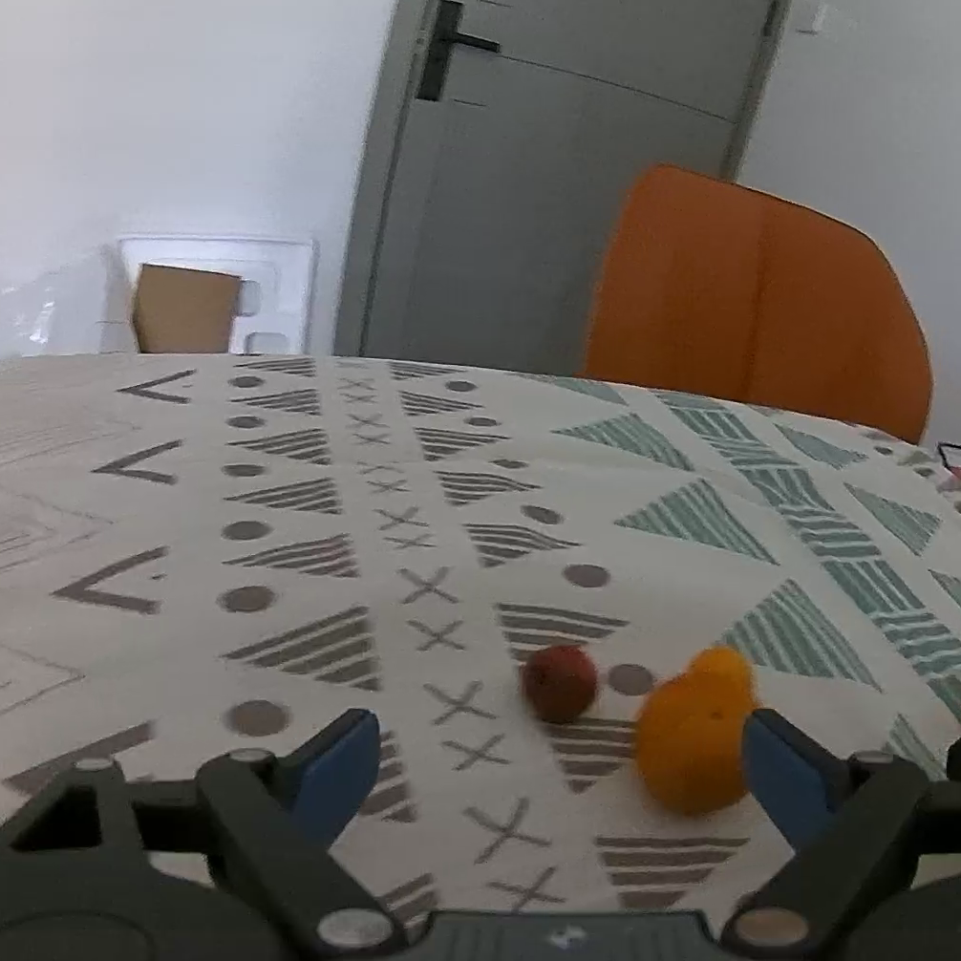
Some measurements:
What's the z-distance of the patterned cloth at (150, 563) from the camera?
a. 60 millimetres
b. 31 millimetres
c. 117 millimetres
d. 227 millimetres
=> d. 227 millimetres
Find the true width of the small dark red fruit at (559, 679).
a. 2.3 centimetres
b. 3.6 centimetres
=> a. 2.3 centimetres
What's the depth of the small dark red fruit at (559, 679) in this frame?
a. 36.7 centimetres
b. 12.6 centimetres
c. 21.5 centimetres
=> c. 21.5 centimetres
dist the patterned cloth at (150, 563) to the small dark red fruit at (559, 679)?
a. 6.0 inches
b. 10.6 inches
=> a. 6.0 inches
